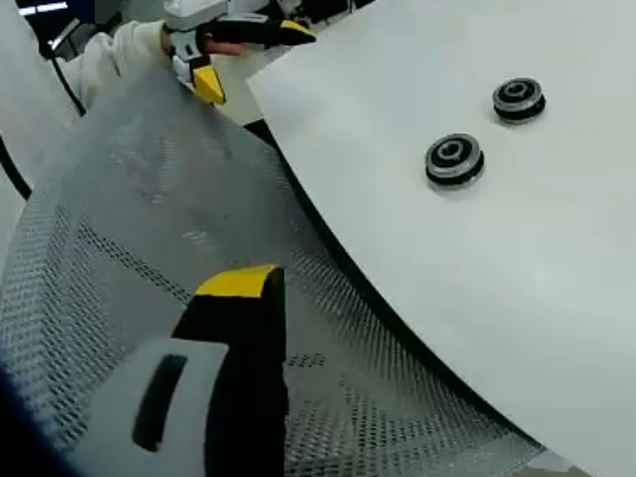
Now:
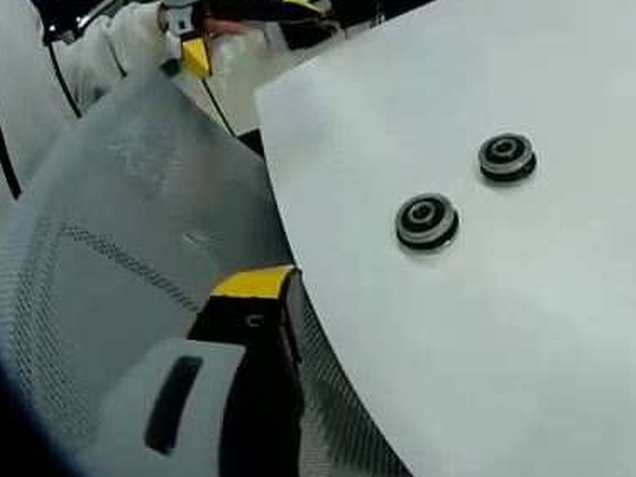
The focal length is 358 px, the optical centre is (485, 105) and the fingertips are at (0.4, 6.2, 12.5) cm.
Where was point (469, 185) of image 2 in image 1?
[485, 124]
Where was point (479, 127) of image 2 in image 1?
[486, 80]
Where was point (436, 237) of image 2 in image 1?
[464, 171]
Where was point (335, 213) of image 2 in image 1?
[359, 167]
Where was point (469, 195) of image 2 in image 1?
[486, 133]
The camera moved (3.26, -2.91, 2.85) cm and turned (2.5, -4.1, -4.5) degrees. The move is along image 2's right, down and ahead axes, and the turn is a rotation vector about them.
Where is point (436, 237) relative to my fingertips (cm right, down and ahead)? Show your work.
Match in image 1: (464, 171)
Lens distortion: too large to triangulate
Depth ≈ 21.8 cm
Right of the camera ≈ -3.1 cm
Down from the camera ≈ 8.5 cm
From the fingertips = (right, down, depth) - fingertips = (-3.1, 8.5, 21.8) - (0.4, 6.2, 12.5) = (-3.5, 2.3, 9.3) cm
Between the fingers? no
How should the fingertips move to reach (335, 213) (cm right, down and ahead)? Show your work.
Match in image 1: (359, 167)
Lens distortion: too large to triangulate
Depth ≈ 27.3 cm
Right of the camera ≈ -12.6 cm
Down from the camera ≈ 9.1 cm
From the fingertips = (right, down, depth) - fingertips = (-12.6, 9.1, 27.3) - (0.4, 6.2, 12.5) = (-13.0, 2.9, 14.8) cm
Between the fingers? no
